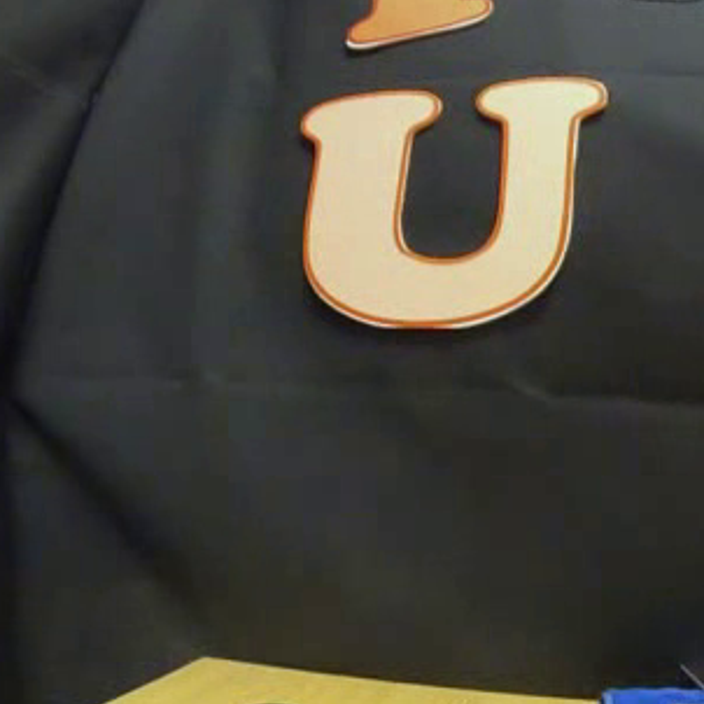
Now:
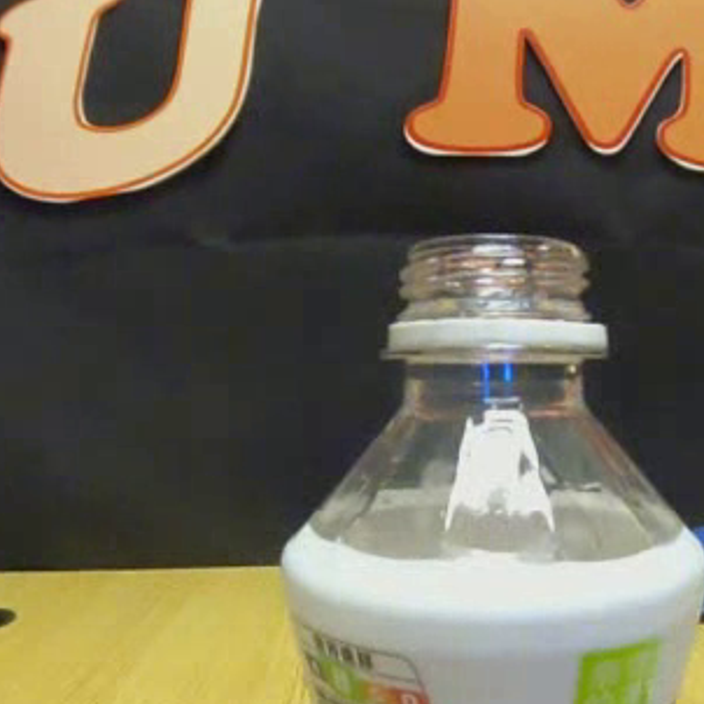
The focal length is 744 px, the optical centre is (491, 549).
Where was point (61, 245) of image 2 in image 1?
[375, 368]
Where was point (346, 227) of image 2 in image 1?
[655, 393]
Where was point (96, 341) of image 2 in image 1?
[412, 467]
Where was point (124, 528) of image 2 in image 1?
[412, 644]
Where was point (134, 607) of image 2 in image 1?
out of view
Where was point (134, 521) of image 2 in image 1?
[422, 639]
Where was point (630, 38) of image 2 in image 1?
out of view
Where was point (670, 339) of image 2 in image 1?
out of view
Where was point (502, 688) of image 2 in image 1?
out of view
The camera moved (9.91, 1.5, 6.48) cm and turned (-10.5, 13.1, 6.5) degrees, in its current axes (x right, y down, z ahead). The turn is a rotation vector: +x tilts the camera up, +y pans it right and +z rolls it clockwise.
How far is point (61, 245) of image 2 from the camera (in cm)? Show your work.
In image 1: (375, 368)
Lens distortion: too large to triangulate
Estimated depth ≈ 50.7 cm
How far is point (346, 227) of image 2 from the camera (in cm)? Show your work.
In image 1: (655, 393)
Lens distortion: too large to triangulate
Estimated depth ≈ 53.9 cm
